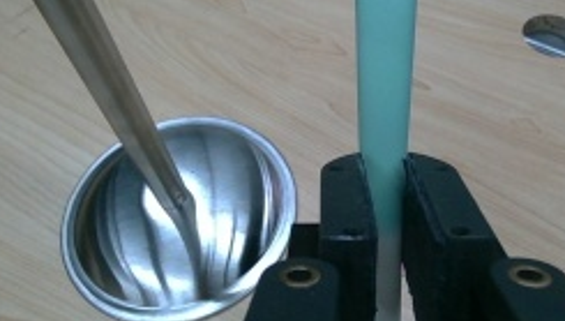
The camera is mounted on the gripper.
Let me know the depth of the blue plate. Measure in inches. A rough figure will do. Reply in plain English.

This image doesn't seem to have a blue plate in it.

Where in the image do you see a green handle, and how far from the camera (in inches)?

(386, 38), 3 in

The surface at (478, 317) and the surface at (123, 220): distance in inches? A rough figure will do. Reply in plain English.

From the surface at (478, 317) to the surface at (123, 220) it is 11 in.

